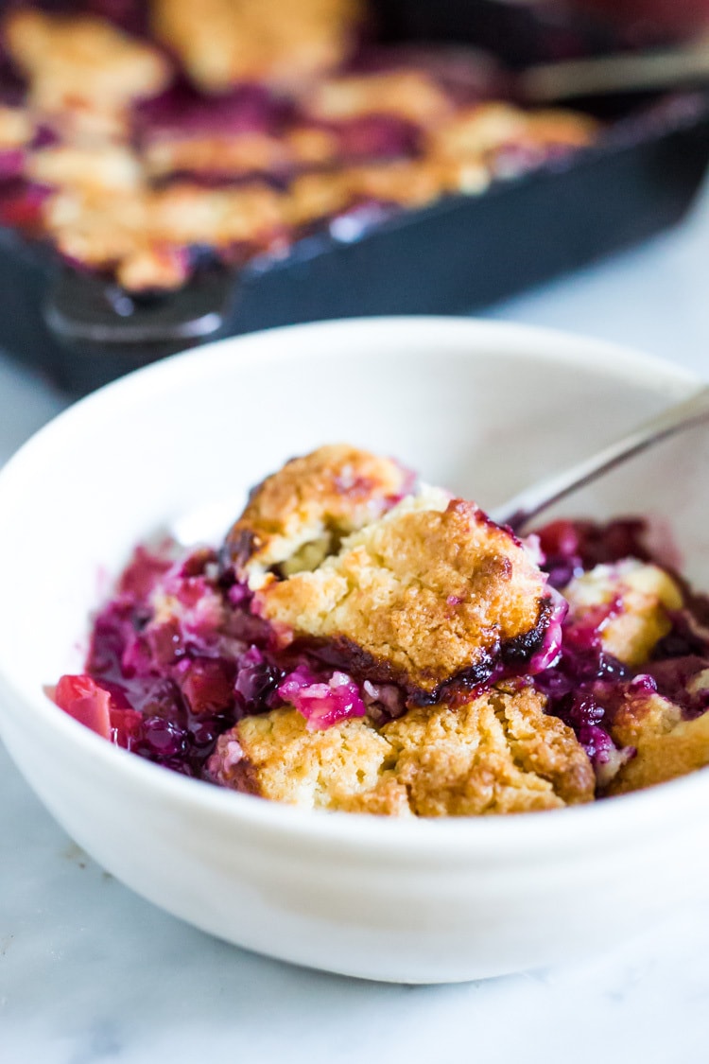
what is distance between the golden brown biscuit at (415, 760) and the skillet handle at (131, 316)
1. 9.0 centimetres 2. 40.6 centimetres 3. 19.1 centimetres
3
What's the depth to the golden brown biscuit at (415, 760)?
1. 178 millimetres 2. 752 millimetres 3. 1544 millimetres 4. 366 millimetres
4
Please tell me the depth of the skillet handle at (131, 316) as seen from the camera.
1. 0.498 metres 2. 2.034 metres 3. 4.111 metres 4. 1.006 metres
1
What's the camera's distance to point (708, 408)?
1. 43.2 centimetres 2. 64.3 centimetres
1
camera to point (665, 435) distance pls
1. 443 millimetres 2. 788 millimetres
1
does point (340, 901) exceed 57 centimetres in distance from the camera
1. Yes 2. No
2
